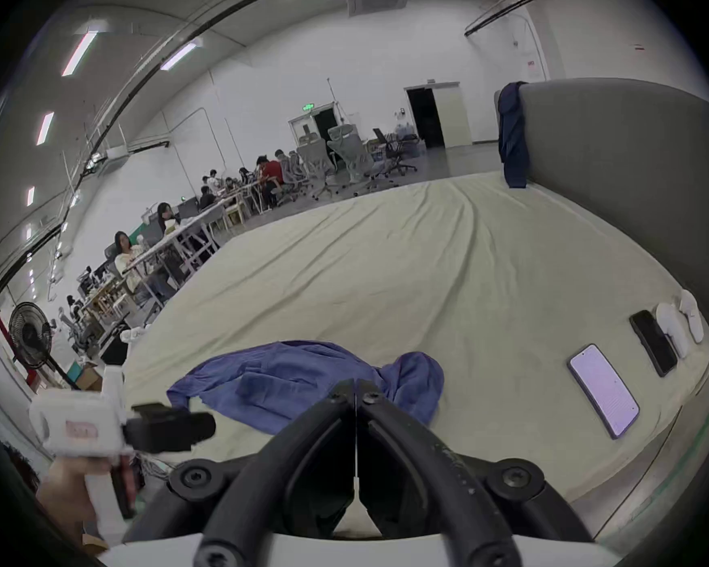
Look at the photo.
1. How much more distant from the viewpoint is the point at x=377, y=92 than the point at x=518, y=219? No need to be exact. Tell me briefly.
About 4.5 m further away.
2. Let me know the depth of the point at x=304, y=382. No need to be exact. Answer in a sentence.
That's 0.4 m.
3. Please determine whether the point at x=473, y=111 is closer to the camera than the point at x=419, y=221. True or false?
false
